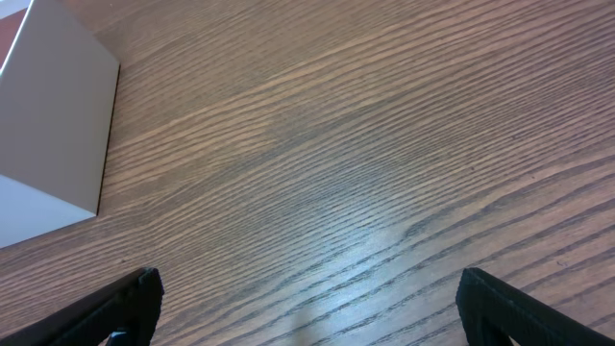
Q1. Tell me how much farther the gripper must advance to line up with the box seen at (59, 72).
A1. 0.187 m

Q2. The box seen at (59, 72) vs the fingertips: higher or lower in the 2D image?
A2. higher

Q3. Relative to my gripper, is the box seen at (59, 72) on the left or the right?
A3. left

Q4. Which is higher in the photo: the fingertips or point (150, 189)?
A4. point (150, 189)

